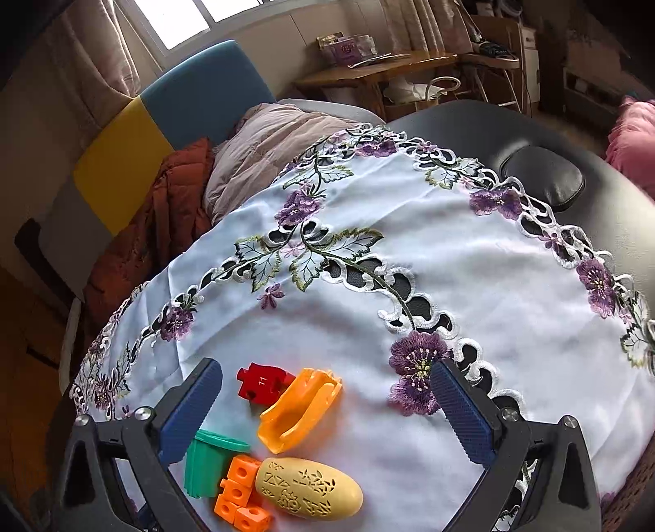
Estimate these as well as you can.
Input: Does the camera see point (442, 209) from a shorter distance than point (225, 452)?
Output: Nope
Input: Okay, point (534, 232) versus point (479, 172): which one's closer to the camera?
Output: point (534, 232)
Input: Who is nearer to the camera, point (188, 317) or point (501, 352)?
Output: point (501, 352)
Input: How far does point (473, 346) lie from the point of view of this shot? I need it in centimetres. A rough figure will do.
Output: 15
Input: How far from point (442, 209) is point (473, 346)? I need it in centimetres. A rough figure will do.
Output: 14
